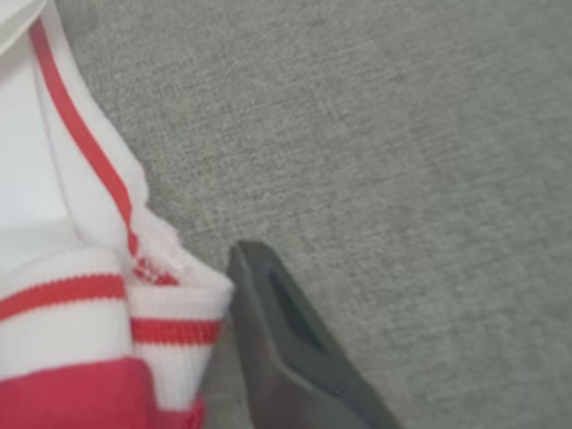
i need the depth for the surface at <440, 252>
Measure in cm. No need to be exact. 11 centimeters
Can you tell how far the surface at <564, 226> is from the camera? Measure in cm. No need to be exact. 11 centimeters
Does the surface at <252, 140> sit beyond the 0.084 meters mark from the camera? yes
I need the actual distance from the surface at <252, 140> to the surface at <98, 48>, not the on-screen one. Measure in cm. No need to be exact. 4 centimeters
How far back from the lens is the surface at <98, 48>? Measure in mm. 141 millimeters
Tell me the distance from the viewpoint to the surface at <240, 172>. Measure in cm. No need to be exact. 12 centimeters
